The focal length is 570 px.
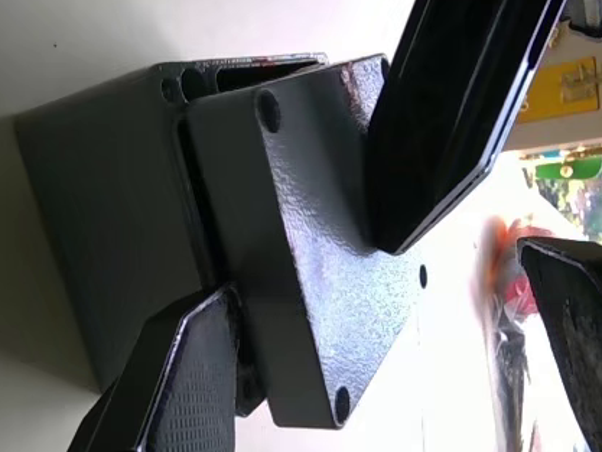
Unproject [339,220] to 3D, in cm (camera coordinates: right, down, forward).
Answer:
(0.8, -0.1, 11.7)

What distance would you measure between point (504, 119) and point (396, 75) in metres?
0.025

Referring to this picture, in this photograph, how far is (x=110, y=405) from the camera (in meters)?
0.066

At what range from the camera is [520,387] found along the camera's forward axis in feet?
1.462

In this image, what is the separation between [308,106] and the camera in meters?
0.109

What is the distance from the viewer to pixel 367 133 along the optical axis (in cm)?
13.3

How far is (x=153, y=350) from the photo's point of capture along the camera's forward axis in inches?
2.87

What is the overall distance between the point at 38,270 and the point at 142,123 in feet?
0.151

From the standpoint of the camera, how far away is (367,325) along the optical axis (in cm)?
12.3

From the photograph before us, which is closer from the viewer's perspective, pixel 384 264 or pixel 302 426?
pixel 302 426

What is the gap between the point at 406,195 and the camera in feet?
0.404

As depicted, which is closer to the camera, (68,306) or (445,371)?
(68,306)

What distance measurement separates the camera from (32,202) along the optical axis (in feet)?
0.402

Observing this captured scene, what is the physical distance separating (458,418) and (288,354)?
0.309 m

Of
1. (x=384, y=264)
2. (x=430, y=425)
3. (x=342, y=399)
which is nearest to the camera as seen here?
(x=342, y=399)

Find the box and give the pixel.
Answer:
(101, 220)

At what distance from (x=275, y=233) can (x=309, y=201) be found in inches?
0.44

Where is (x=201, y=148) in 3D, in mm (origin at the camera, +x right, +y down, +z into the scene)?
(-18, -14, 99)
